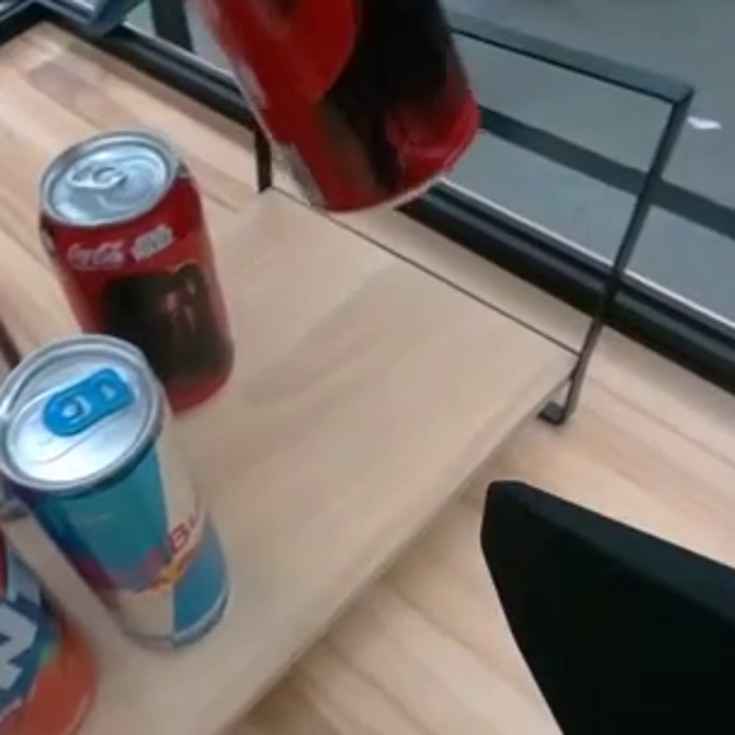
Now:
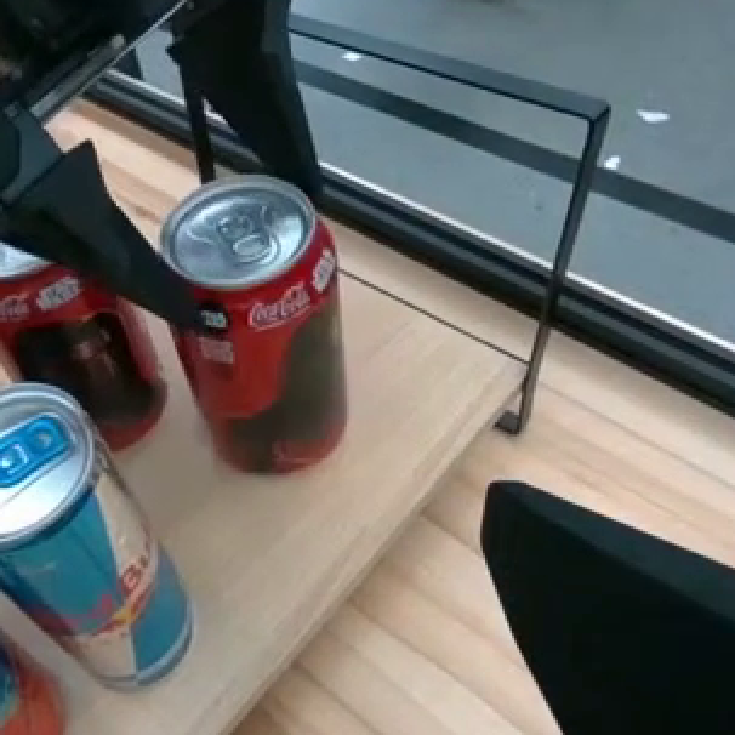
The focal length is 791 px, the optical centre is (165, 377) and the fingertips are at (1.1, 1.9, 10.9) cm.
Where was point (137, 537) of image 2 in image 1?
[188, 496]
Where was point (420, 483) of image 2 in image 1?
[461, 468]
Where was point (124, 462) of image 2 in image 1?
[185, 420]
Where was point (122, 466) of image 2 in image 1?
[180, 425]
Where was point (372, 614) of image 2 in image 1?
[404, 593]
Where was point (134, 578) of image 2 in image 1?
[182, 537]
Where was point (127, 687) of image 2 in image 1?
[162, 647]
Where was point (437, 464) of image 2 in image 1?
[479, 450]
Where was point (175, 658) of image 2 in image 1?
[211, 622]
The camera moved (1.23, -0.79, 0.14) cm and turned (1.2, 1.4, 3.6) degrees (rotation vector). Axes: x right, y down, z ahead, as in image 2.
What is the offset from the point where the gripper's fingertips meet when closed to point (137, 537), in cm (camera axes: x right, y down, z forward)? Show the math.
In image 1: (188, 496)
Lens distortion: small
Without the rotation = (188, 496) rotated by (-1.2, -1.4, -3.6) degrees = (177, 512)
Parallax in x = 177 - 137 = 40 px
Pixels from centre = 177 - 165 = 12 px
Depth = (focal length * move right - pixels from centre * move ahead) / parallax = (791 * 1.23 - 12 * 0.14) / 40 = (972.93 - 1.68) / 40 = 971.25 / 40 = 24.3 cm
Right of the camera = (x - centre x) * depth / focal length = (137 - 165) * 24.3 / 791 = -0.9 cm
Down from the camera = (y - centre y) * depth / focal length = (537 - 377) * 24.3 / 791 = 4.9 cm
Offset = (right, down, depth) - fingertips = (-0.9, 4.9, 24.3) - (1.1, 1.9, 10.9) = (-2.0, 3.0, 13.4) cm
Would closing now pinch that exact spot? no
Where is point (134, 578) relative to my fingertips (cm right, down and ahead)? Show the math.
In image 1: (182, 537)
Lens distortion: small
Without the rotation = (182, 537) rotated by (-1.2, -1.4, -3.6) degrees = (173, 553)
Parallax in x = 173 - 134 = 39 px
Pixels from centre = 173 - 165 = 8 px
Depth = (focal length * move right - pixels from centre * move ahead) / parallax = (791 * 1.23 - 8 * 0.14) / 39 = (972.93 - 1.12) / 39 = 971.81 / 39 = 24.9 cm
Right of the camera = (x - centre x) * depth / focal length = (134 - 165) * 24.9 / 791 = -1.0 cm
Down from the camera = (y - centre y) * depth / focal length = (578 - 377) * 24.9 / 791 = 6.3 cm
Offset = (right, down, depth) - fingertips = (-1.0, 6.3, 24.9) - (1.1, 1.9, 10.9) = (-2.1, 4.4, 14.0) cm
Would closing now pinch that exact spot? no
